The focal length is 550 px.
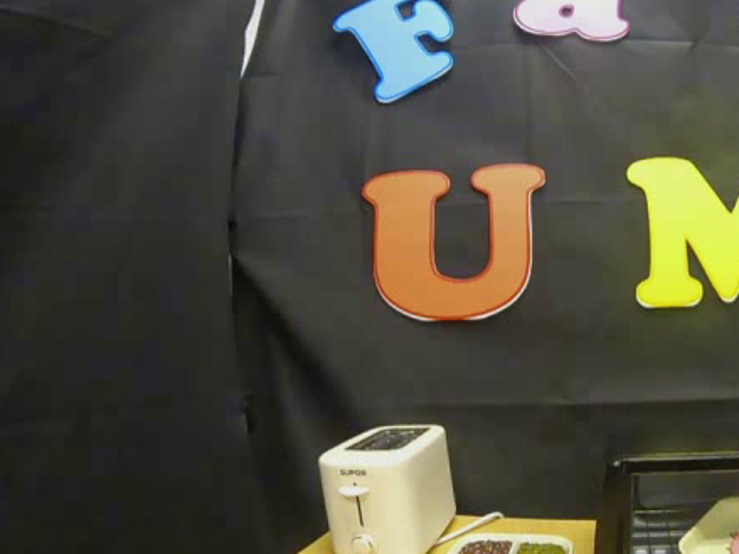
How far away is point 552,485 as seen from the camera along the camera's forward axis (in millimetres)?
798

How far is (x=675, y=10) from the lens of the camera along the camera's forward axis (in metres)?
0.861

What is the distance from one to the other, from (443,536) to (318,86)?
97.2 centimetres

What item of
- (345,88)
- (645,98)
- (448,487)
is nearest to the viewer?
(448,487)

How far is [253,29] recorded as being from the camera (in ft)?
3.686

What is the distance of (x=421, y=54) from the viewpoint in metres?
1.016

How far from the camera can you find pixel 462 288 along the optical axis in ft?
3.003

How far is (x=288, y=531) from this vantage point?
950 millimetres

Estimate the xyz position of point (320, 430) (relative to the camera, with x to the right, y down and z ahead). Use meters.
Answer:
(-0.099, 0.314, 0.958)

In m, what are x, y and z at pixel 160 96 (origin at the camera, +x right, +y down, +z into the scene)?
(-0.411, -0.390, 0.912)

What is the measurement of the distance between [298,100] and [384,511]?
892 mm

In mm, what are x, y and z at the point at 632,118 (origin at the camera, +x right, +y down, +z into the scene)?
(456, -352, 871)

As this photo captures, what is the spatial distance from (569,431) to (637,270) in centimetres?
33.7

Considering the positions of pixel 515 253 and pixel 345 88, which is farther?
pixel 345 88

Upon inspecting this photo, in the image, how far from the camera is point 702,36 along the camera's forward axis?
83.8 cm

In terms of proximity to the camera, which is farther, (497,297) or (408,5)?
(408,5)

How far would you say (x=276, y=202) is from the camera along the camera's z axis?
3.405 feet

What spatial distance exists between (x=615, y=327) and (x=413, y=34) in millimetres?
784

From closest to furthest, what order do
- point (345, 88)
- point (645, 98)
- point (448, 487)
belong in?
point (448, 487), point (645, 98), point (345, 88)

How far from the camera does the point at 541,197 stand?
35.52 inches

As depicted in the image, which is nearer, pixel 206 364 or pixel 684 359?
pixel 684 359

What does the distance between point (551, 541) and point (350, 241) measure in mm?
664

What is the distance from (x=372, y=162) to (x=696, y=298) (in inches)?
25.61
